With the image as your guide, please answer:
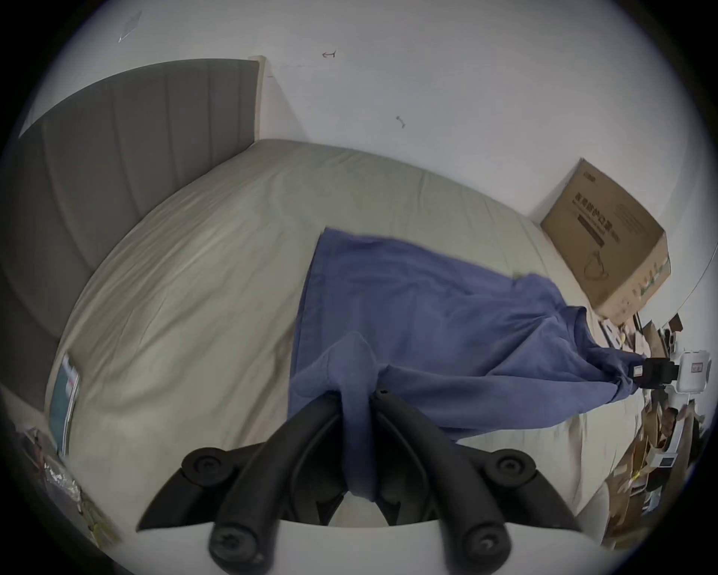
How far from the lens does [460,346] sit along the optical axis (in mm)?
248

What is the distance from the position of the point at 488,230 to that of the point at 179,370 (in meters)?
0.748

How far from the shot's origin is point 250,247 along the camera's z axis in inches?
11.86

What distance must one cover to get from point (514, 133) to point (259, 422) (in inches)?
46.25

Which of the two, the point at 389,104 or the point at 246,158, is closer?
the point at 246,158

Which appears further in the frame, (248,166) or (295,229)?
(248,166)

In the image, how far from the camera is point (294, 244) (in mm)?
324

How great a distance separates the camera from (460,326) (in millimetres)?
273

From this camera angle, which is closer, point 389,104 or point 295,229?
point 295,229

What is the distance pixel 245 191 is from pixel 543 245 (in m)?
1.067

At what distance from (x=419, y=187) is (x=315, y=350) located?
1.949 feet

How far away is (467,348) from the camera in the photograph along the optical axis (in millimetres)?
247

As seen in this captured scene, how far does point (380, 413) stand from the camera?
0.075 metres

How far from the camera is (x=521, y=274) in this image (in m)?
0.442

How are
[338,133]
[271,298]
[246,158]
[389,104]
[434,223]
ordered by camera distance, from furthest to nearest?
[338,133]
[389,104]
[246,158]
[434,223]
[271,298]

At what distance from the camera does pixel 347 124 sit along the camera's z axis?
68.6 centimetres

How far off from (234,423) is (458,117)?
1060mm

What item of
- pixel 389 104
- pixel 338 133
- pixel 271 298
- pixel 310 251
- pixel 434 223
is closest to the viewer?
pixel 271 298

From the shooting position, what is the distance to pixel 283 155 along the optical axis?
580mm

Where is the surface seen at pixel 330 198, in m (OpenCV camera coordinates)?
(-0.064, -0.196, 0.436)

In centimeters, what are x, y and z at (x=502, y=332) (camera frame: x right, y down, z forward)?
(22.1, 6.9, 27.6)

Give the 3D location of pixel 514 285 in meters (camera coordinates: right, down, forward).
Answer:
(0.331, -0.007, 0.378)

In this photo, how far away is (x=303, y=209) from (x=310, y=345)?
279 millimetres
